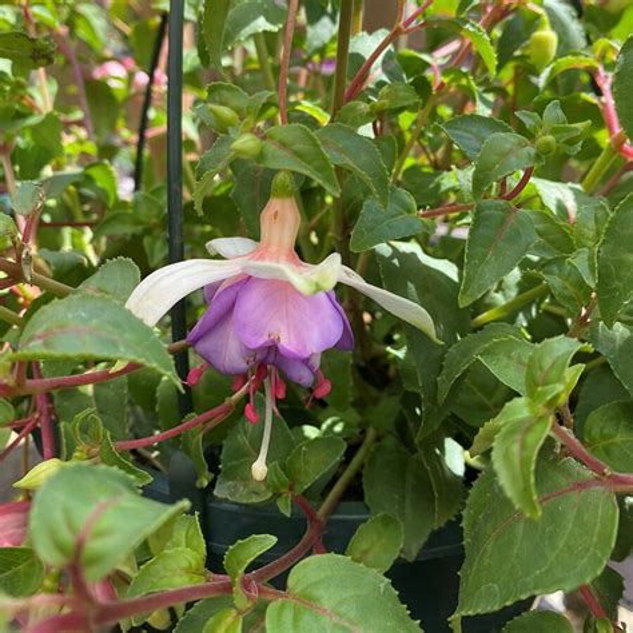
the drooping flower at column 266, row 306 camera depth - 0.291 m.
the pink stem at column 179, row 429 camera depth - 0.314 m.
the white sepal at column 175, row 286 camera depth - 0.292 m.
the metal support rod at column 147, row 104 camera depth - 0.469 m.
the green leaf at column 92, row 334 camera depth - 0.241 m.
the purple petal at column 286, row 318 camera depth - 0.291 m.
